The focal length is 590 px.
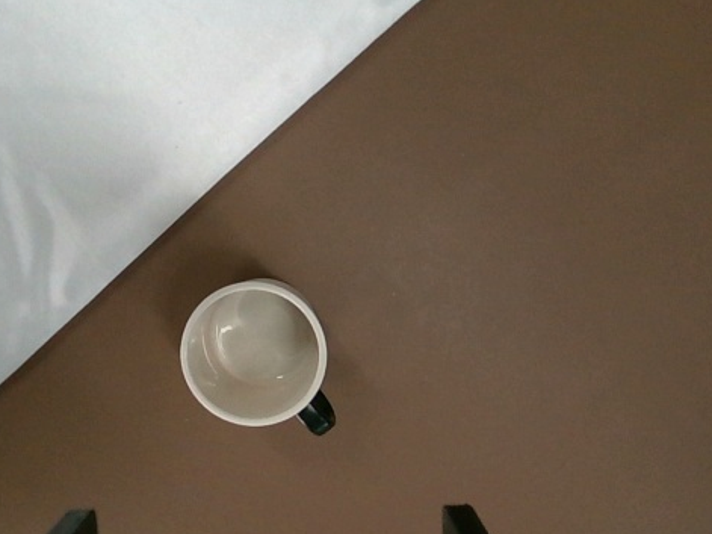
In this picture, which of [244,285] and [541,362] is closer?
[244,285]

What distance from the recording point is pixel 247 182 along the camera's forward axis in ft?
1.473

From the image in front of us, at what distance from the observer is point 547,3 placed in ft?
1.506

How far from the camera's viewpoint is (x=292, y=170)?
1.481ft

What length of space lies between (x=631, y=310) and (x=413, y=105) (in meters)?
0.236

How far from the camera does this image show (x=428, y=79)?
45.5cm

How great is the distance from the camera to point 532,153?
46.5cm

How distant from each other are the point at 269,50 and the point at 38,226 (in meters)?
0.223

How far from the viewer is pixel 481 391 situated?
472 millimetres

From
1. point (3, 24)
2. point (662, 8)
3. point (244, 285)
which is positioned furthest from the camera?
point (662, 8)

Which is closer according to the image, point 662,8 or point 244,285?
point 244,285

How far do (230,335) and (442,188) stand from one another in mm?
200

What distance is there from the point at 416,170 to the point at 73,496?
382mm

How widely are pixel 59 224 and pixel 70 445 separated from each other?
0.178 metres

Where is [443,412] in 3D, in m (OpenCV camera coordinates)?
(0.070, 0.117, 0.471)

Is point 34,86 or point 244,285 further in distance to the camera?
point 34,86

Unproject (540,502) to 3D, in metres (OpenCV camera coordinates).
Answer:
(0.151, 0.194, 0.481)

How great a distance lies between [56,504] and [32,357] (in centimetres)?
12.4

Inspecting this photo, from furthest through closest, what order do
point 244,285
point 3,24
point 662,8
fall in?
point 662,8, point 3,24, point 244,285

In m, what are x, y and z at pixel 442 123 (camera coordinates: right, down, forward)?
(0.065, -0.109, 0.458)

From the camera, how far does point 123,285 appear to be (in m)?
0.446

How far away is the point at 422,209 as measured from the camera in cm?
46.1

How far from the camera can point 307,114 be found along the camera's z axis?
45.0 cm
